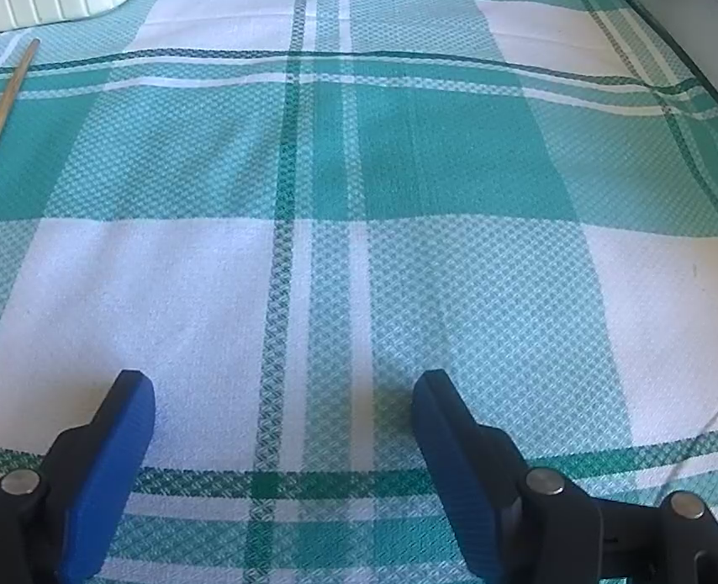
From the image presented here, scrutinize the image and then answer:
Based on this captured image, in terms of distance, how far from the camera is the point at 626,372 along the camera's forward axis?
135 mm

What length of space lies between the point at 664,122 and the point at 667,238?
0.252 feet

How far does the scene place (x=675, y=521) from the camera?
2.64 inches

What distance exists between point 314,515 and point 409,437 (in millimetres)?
29

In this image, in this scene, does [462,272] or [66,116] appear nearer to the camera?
[462,272]

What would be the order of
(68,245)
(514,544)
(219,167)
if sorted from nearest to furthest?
(514,544), (68,245), (219,167)

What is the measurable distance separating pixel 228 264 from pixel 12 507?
92 millimetres

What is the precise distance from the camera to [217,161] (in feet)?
0.533

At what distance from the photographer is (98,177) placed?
6.07 inches

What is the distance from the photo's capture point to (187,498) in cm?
10.6

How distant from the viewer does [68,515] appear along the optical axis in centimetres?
6.4

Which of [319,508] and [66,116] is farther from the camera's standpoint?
[66,116]

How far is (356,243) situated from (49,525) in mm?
111

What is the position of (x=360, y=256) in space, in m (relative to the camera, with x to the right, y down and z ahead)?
(0.000, -0.010, 0.148)

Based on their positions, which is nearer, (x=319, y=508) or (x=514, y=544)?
(x=514, y=544)

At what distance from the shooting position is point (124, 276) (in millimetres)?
135

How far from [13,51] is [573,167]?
10.36 inches

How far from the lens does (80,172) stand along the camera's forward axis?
15.4 centimetres

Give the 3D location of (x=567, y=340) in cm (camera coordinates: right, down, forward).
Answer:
(6.0, 1.5, 13.9)

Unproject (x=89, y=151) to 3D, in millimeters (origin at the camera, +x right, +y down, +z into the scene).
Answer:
(-94, -49, 160)

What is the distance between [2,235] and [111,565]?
10.9cm

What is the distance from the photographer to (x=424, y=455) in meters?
0.110

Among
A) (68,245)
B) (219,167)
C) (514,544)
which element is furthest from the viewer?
(219,167)
